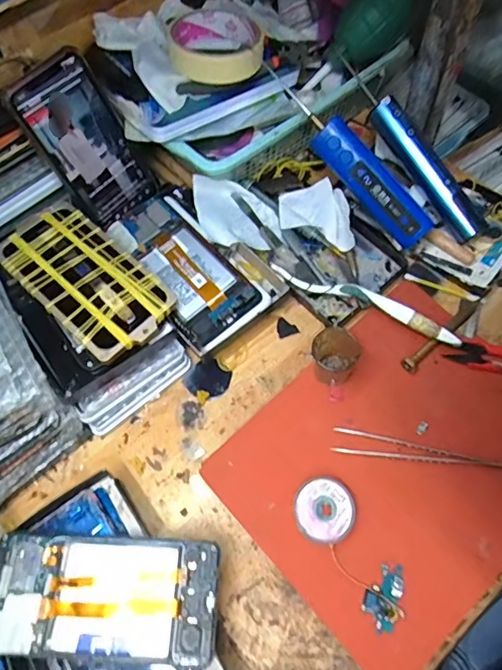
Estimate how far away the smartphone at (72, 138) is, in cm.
44.0
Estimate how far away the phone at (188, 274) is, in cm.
44.7
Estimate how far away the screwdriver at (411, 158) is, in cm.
46.8
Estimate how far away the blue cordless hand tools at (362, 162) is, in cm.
44.6
